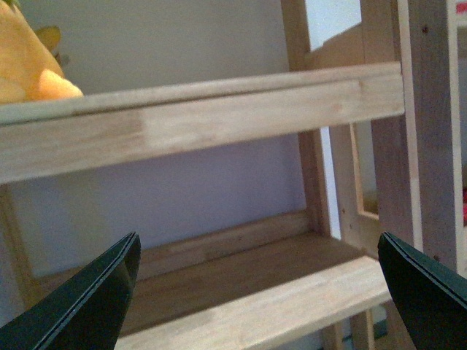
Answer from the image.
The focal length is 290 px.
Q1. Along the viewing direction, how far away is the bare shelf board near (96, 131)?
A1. 27.0 cm

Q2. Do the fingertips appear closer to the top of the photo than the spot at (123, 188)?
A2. no

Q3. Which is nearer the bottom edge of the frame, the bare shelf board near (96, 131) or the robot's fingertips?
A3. the robot's fingertips

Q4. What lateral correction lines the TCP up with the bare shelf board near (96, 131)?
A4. left 13.6 cm

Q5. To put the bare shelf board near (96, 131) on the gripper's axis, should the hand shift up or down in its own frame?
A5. down

